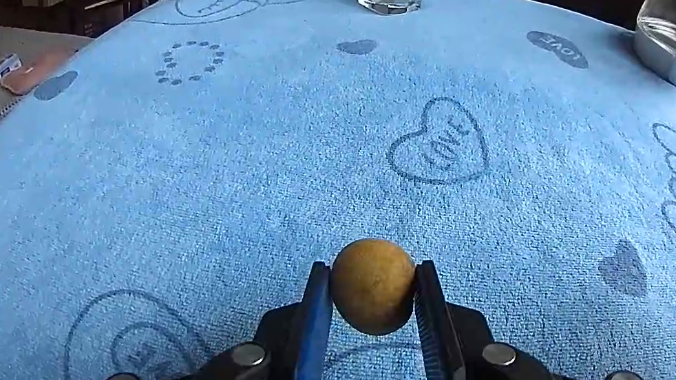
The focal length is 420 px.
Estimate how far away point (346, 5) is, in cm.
41.8
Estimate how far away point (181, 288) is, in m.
0.154
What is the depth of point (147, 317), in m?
0.141
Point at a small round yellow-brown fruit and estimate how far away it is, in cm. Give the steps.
Location: (373, 283)
Opposite edges: (368, 335), (376, 239)
Size in the image = sqrt((376 - 368)^2 + (335 - 239)^2) = 96 px
True size ≈ 2.7 cm
Distance from the camera = focal length * true size / size in the image = 420 * 2.7 / 96 = 11.8 cm
